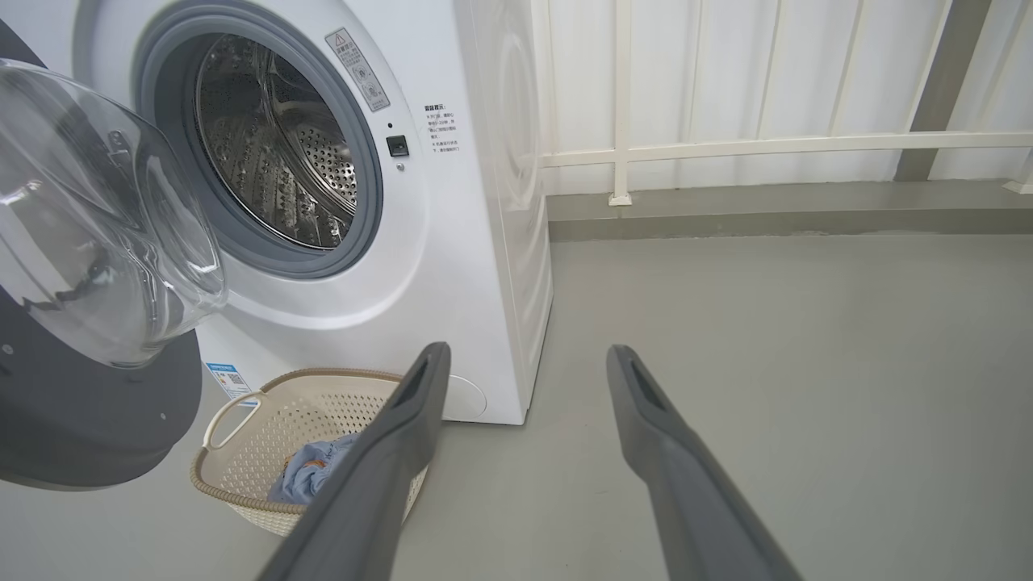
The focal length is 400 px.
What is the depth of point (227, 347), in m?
0.638
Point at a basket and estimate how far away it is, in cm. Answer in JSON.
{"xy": [323, 415], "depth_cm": 64.0}
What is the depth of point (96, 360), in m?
0.239
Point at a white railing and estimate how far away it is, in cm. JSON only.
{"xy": [726, 145], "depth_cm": 106.2}
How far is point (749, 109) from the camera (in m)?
1.038
